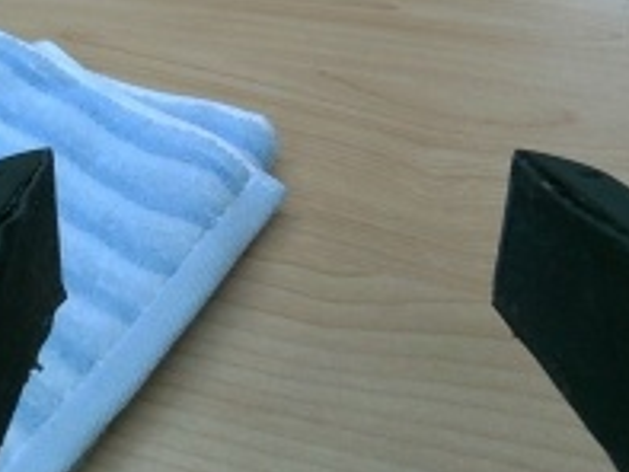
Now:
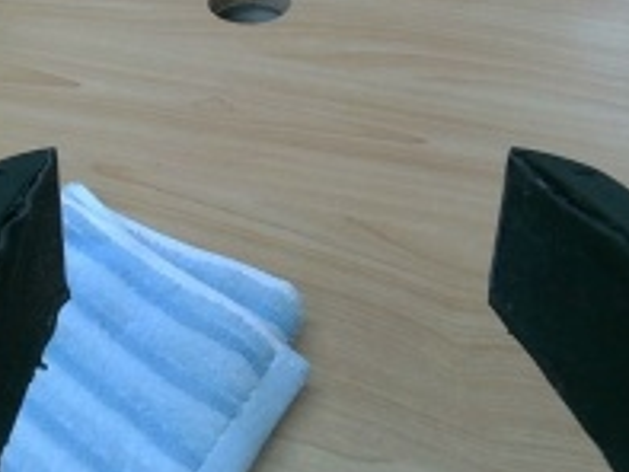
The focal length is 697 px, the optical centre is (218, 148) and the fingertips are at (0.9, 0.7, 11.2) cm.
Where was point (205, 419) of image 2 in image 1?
[179, 231]
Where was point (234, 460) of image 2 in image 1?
[209, 265]
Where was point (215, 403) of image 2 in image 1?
[189, 216]
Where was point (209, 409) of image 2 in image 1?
[182, 222]
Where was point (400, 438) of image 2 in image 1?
[378, 255]
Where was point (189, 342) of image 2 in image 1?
[162, 169]
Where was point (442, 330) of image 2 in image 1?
[416, 163]
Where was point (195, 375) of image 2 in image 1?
[168, 196]
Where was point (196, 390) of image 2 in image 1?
[169, 208]
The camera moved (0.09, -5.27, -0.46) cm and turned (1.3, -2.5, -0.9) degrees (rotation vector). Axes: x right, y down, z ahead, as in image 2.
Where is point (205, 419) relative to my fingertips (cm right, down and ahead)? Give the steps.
Same point in image 1: (179, 231)
Lens distortion: small
With the camera's turn undone = (179, 231) rotated by (-1.3, 2.5, 0.9) degrees = (208, 247)
Shift in y = 247 - 419 = -172 px
Pixels from centre = 247 - 148 = 99 px
Depth = (focal length × move down - pixels from centre × move ahead) / shift = (697 × (-5.27) - 99 × (-0.46)) / (-172) = (-3673.19 - (-45.54)) / (-172) = -3627.65 / (-172) = 21.1 cm
Right of the camera = (x - centre x) × depth / focal length = (205 - 218) × 21.1 / 697 = -0.4 cm
Down from the camera = (y - centre y) × depth / focal length = (419 - 148) × 21.1 / 697 = 8.2 cm
From the fingertips = (right, down, depth) - fingertips = (-0.4, 8.2, 21.1) - (0.9, 0.7, 11.2) = (-1.3, 7.5, 9.9) cm
If I closed now, would that point be between the fingertips? no
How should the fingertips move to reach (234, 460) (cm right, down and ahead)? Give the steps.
Same point in image 1: (209, 265)
Lens distortion: small
With the camera's turn undone = (209, 265) rotated by (-1.3, 2.5, 0.9) degrees = (237, 281)
Shift in y = 281 - 460 = -179 px
Pixels from centre = 281 - 148 = 133 px
Depth = (focal length × move down - pixels from centre × move ahead) / shift = (697 × (-5.27) - 133 × (-0.46)) / (-179) = (-3673.19 - (-61.18)) / (-179) = -3612.01 / (-179) = 20.2 cm
Right of the camera = (x - centre x) × depth / focal length = (234 - 218) × 20.2 / 697 = 0.5 cm
Down from the camera = (y - centre y) × depth / focal length = (460 - 148) × 20.2 / 697 = 9.0 cm
From the fingertips = (right, down, depth) - fingertips = (0.5, 9.0, 20.2) - (0.9, 0.7, 11.2) = (-0.4, 8.3, 9.0) cm
If I closed now, would that point be between the fingertips? no
